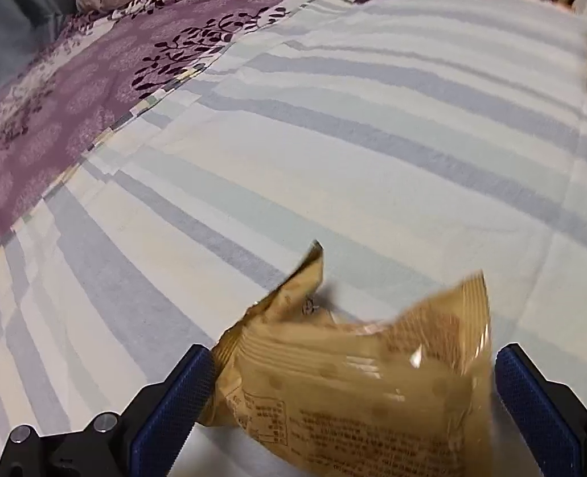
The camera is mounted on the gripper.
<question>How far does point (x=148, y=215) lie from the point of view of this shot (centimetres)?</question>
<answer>20.6 centimetres</answer>
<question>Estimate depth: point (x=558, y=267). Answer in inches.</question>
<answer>4.9 inches</answer>
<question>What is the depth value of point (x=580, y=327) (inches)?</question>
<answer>4.3 inches</answer>
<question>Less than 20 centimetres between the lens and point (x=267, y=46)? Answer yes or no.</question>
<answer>no</answer>
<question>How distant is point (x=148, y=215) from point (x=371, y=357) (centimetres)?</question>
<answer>16.9 centimetres</answer>
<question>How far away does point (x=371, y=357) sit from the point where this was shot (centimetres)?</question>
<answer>8.7 centimetres</answer>
